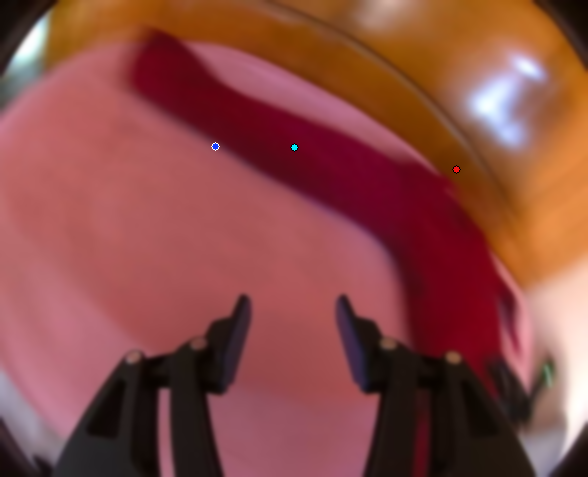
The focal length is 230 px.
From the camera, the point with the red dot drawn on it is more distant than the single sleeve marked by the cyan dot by 25 cm.
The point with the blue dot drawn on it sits 19 cm from the camera.
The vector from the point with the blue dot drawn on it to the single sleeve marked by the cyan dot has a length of 9 cm.
